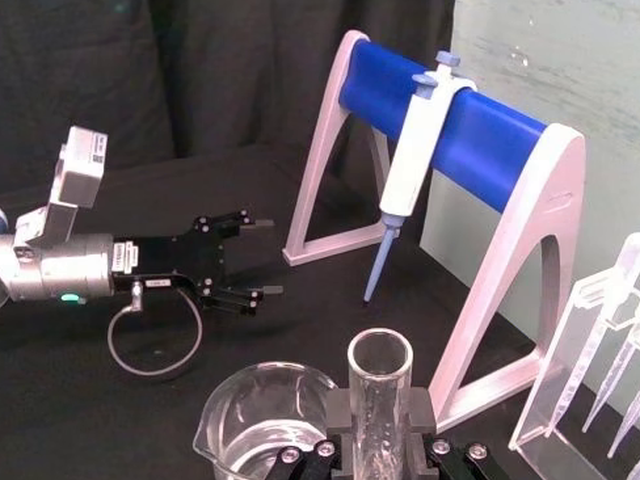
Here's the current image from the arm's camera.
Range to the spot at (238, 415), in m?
0.374 metres

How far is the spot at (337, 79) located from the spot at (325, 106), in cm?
3.3 centimetres

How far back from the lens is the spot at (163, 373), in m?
0.471 metres

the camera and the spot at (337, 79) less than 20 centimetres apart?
no

